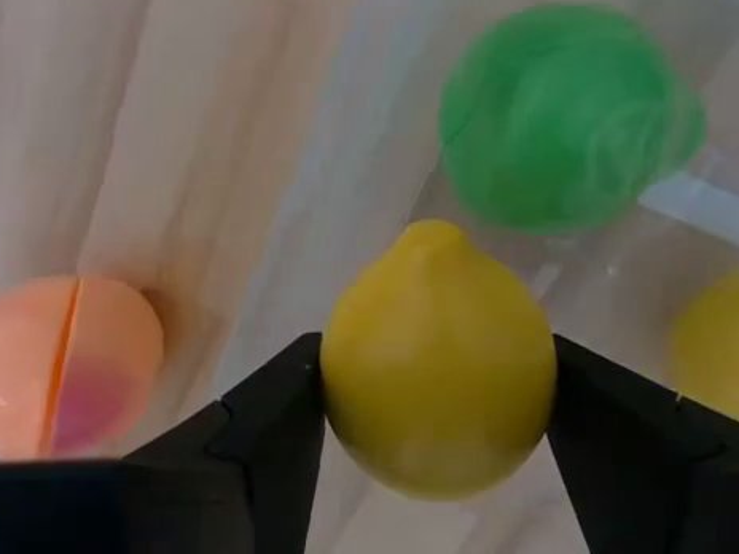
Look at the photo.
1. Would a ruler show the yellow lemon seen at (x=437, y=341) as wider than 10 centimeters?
no
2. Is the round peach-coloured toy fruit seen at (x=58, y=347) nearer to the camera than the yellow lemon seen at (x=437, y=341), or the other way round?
That would be the yellow lemon.
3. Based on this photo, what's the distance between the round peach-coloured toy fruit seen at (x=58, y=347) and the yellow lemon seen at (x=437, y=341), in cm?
I'd say 10.9 centimeters.
